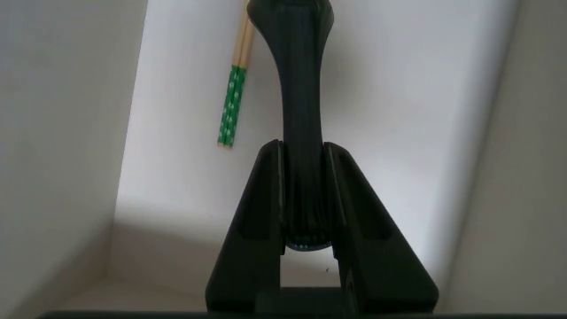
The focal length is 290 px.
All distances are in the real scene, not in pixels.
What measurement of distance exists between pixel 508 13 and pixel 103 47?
345mm

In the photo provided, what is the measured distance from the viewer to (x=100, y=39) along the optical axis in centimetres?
22.9

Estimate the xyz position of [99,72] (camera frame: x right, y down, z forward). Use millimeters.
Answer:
(-151, -73, 236)

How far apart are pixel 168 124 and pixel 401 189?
236mm

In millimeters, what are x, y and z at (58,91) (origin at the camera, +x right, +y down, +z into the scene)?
(-159, -49, 203)

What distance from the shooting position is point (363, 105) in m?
0.273

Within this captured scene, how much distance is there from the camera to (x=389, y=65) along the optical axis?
0.876ft

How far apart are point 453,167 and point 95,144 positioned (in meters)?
0.325

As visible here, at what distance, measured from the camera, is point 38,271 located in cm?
21.9

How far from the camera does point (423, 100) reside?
26.8cm

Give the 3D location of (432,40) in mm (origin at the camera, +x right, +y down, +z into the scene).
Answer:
(138, -110, 260)

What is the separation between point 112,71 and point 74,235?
14.7 centimetres

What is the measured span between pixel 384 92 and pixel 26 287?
0.332 metres

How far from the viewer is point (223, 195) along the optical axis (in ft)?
0.950

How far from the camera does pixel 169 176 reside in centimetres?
29.0

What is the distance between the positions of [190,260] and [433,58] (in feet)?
1.013

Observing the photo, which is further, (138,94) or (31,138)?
(138,94)

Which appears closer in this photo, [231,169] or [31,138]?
[31,138]

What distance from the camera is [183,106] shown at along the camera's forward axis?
0.282 m

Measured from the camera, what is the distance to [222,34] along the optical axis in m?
0.270
